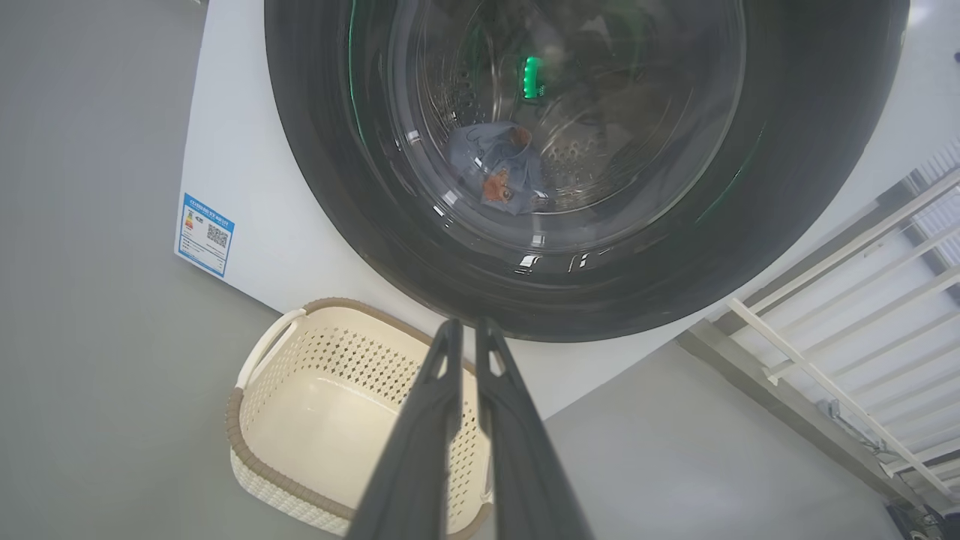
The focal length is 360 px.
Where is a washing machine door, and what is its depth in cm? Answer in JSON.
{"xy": [314, 188], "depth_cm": 36.4}
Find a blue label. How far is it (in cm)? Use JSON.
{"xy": [204, 235], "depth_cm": 46.7}
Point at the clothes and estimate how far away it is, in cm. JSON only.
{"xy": [494, 169], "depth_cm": 45.4}
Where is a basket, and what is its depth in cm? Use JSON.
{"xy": [270, 353], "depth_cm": 37.9}
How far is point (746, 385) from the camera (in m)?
1.549
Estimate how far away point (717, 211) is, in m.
0.320
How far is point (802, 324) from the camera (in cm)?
149.4
